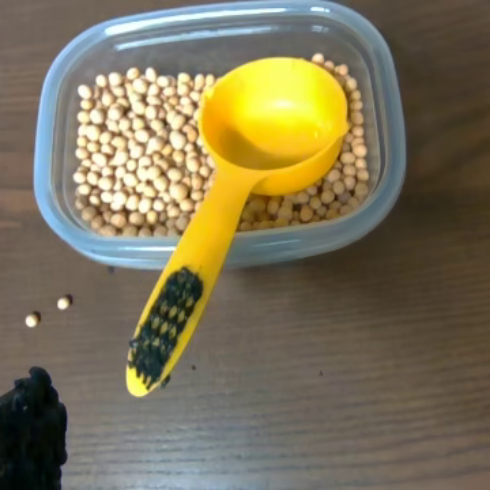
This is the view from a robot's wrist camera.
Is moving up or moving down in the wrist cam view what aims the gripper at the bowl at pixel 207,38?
up

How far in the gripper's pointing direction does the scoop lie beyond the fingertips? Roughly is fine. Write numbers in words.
fifteen centimetres

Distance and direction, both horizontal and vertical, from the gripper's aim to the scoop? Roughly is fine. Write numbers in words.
right: zero centimetres and up: four centimetres

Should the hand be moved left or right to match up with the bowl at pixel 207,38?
left

